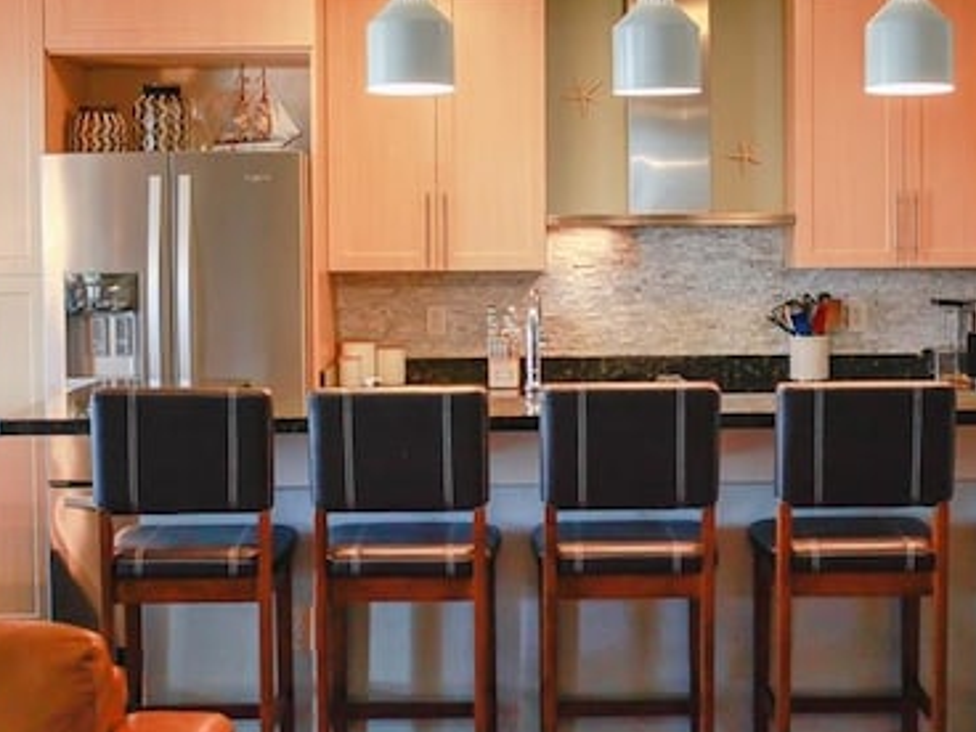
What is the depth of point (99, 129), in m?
4.898
